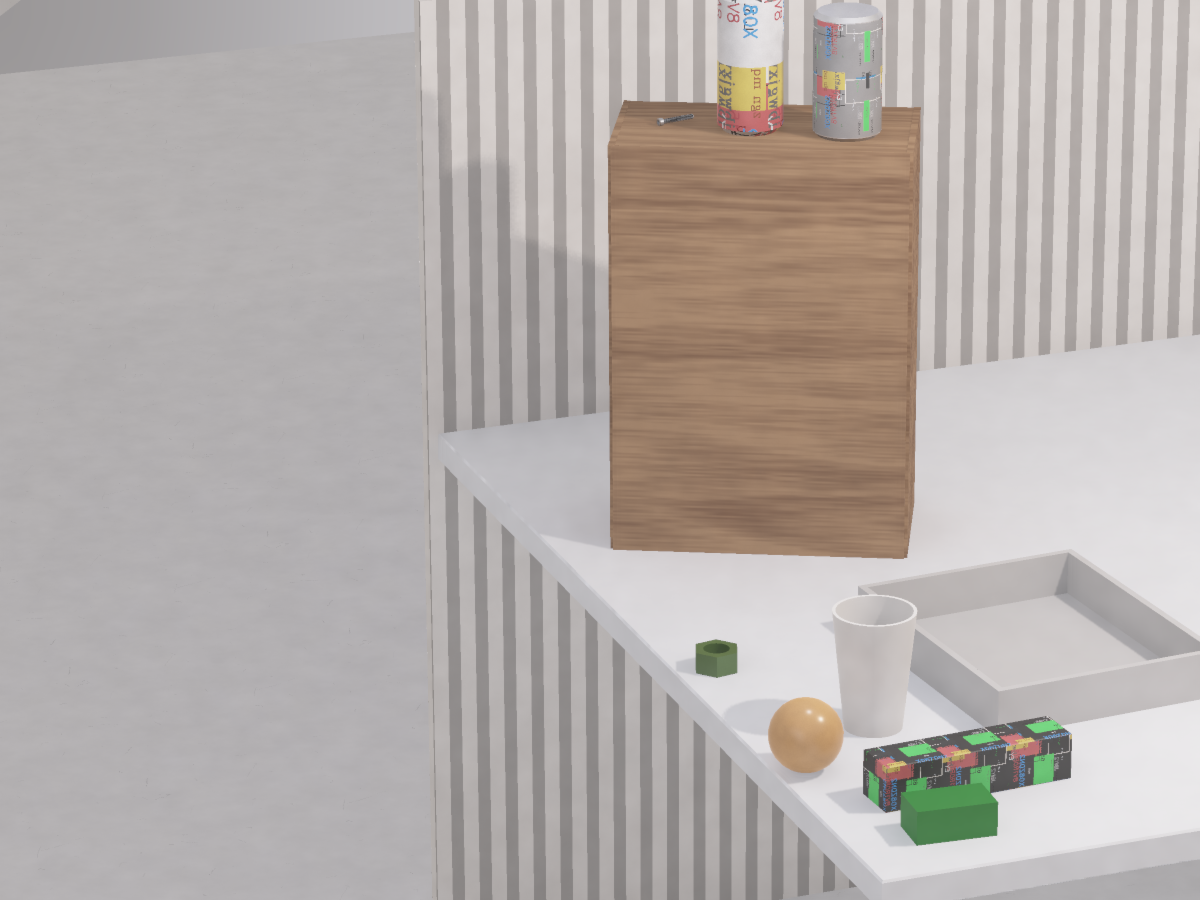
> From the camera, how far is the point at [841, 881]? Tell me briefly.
About 18.1ft from the camera.
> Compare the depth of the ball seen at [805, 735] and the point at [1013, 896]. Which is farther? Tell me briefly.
My answer is the point at [1013, 896].
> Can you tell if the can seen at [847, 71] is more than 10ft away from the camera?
Yes
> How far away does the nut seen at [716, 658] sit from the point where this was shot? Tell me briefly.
14.9ft, roughly.
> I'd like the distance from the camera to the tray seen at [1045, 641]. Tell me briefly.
Somewhere near 15.1ft.
